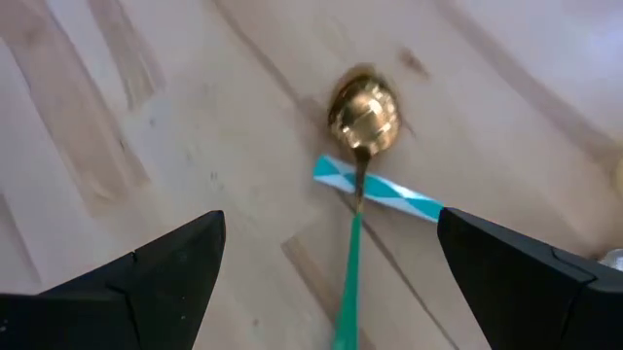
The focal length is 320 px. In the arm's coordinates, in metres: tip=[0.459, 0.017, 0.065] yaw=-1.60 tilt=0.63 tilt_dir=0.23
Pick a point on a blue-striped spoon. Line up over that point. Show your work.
Blue-striped spoon: at (376, 190)
Spot straight below the gripper: (351, 237)
Gap right in the image ≈ 0.014 m
Gap up in the image ≈ 0.024 m
Image right, in the arm's axes = (cos(yaw), sin(yaw)) = (cos(-1.60), sin(-1.60)) = (-0.029, -1.000)
Image up, in the arm's axes = (-sin(yaw), cos(yaw)) = (1.000, -0.029)
Move = gap right × image right + gap up × image up = 0.014 × (-0.029, -1.000) + 0.024 × (1.000, -0.029) = (0.024, -0.015) m
New position = tip + move = (0.459, 0.017) + (0.024, -0.015) = (0.483, 0.002) m
Length of the move = √(0.024² + (-0.015)²) = 0.028 m
Lined up to begin with (within 0.02 m)? 0.028 ≥ 0.02, so no
